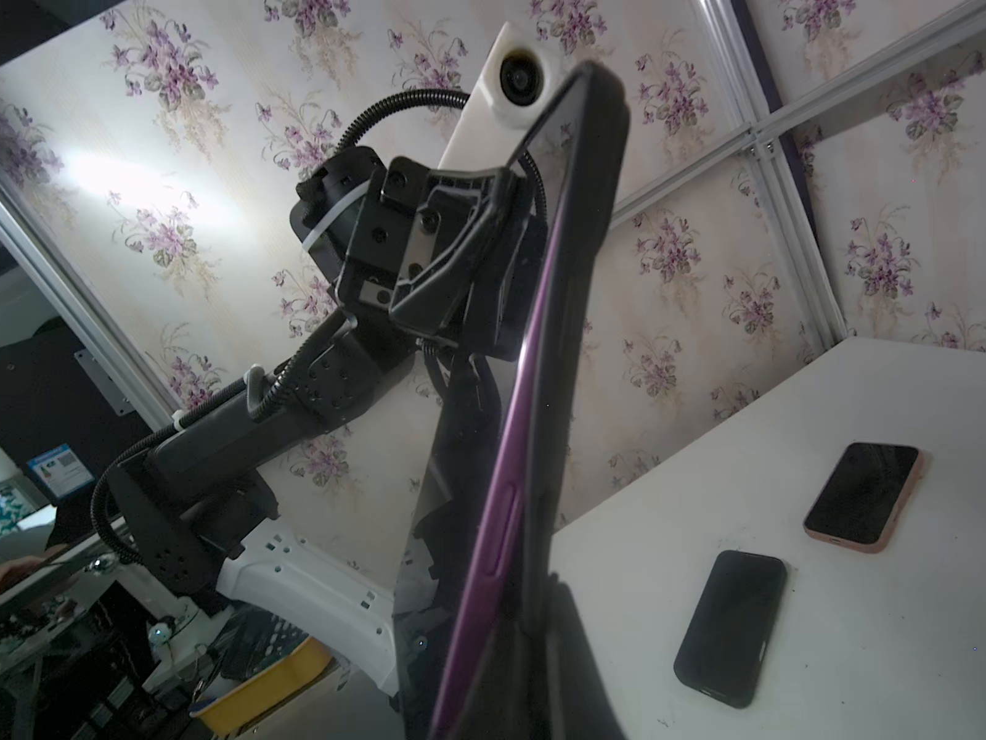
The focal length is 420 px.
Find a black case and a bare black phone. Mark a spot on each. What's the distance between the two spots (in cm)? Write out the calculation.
Black case: pixel (592, 256), depth ≈ 8.6 cm
Bare black phone: pixel (732, 628), depth ≈ 41.3 cm
Difference in the image plane ≈ 32.5 cm
Depth difference = 41.3 − 8.6 = 32.7 cm
Straight-line distance = √(difference in the image plane² + depth difference²) = √(32.5² + 32.7²) = 46.1 cm
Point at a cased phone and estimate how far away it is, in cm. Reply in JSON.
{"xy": [533, 384], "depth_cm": 8.2}
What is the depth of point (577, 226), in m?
0.084
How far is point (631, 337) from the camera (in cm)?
75.0
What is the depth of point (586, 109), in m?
0.086
